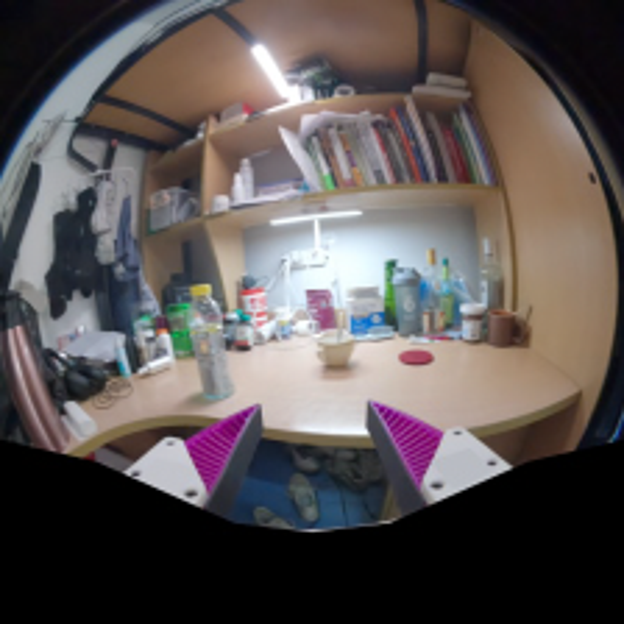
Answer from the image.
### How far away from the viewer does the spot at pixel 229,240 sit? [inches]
36.4

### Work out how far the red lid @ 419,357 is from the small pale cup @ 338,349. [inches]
8.4

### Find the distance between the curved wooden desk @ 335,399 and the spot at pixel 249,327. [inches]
17.9

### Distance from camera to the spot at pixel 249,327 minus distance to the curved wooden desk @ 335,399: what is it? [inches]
14.2

